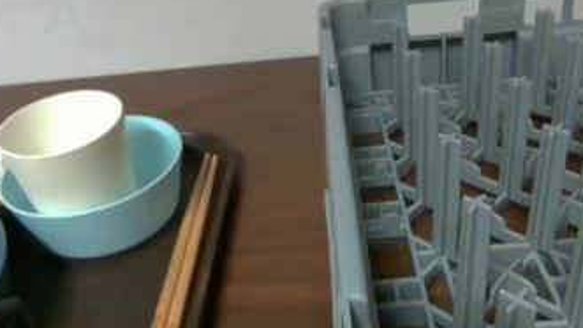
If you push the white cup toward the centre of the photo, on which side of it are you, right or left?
left

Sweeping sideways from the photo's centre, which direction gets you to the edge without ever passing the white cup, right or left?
right

